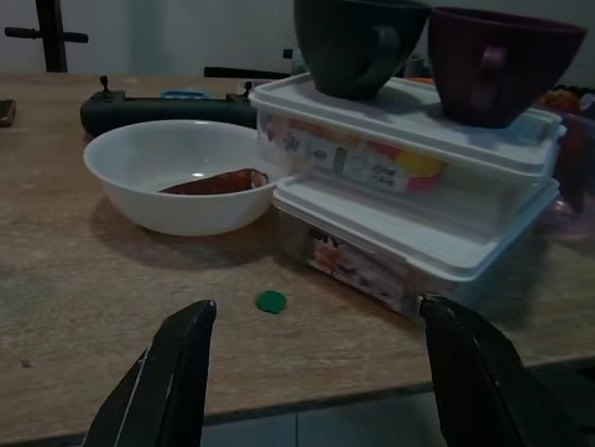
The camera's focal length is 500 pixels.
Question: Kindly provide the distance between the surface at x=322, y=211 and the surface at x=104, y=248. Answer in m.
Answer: 0.157 m.

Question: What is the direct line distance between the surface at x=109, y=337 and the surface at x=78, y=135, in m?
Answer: 0.337 m.

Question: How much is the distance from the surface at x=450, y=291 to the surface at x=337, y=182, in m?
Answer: 0.114 m.

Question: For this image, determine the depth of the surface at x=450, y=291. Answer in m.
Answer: 0.292 m.

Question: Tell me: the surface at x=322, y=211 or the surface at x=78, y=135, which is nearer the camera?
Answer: The surface at x=322, y=211.

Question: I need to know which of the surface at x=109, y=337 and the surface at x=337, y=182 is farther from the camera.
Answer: The surface at x=337, y=182.

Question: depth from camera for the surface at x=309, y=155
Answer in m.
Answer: 0.365 m.

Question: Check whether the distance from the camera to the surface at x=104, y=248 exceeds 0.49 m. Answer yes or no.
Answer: No.

